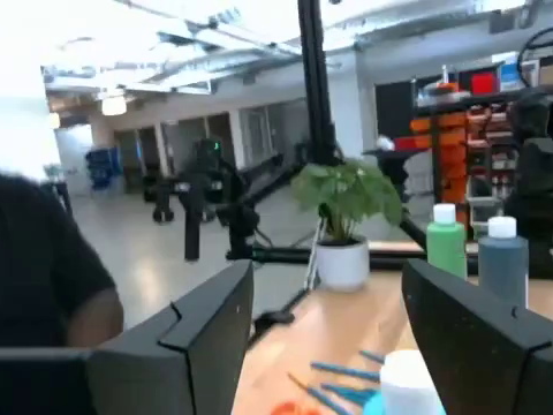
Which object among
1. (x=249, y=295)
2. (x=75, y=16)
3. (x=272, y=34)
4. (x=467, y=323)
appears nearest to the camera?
(x=467, y=323)

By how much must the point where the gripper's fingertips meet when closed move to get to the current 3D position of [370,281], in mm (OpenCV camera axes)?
(162, 121, 587)

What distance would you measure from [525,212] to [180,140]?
4741 millimetres

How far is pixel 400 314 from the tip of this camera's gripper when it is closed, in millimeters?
500

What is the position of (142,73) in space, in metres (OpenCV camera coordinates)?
(-1.715, -1.719, 4.829)

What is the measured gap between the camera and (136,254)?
4.277 m

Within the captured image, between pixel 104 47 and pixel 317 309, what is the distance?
4964 mm

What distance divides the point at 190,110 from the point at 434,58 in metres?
3.069

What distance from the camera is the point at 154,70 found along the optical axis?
484.0 cm

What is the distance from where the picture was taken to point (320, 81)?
74.9 centimetres

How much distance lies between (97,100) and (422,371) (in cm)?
532.8

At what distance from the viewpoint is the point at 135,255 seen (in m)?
4.241

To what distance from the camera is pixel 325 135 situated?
0.738 m

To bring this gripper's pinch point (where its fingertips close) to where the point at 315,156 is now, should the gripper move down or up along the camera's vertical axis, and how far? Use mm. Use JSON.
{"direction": "up", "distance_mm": 121}

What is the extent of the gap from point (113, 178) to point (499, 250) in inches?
198.24

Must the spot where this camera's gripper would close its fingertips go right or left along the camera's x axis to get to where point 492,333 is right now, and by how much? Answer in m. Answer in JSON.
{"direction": "right", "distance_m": 0.024}

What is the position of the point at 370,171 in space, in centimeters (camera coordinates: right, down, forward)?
(16.6, -6.4, 65.3)

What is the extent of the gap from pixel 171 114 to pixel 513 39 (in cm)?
407.5

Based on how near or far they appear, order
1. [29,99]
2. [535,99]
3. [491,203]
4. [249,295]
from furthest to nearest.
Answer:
[29,99], [491,203], [535,99], [249,295]

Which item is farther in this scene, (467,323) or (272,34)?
(272,34)

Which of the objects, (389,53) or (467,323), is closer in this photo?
(467,323)

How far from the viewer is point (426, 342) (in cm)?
8.9

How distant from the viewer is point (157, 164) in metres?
4.901

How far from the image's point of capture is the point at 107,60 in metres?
4.663

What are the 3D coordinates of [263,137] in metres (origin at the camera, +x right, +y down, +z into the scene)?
(-0.172, -0.926, 4.975)

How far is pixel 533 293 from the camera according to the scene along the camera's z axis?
0.562 metres

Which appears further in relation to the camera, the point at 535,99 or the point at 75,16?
the point at 75,16
